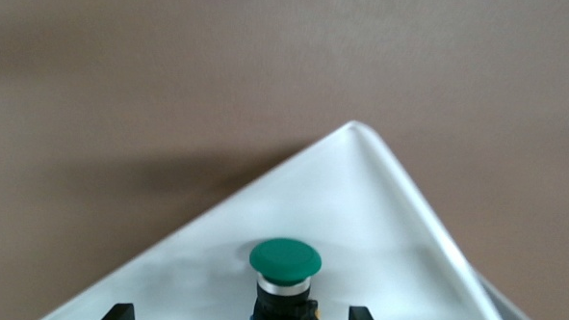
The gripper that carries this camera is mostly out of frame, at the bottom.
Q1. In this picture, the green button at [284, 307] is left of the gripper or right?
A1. Confirmed: right.

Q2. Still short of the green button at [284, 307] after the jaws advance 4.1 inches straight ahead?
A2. No.

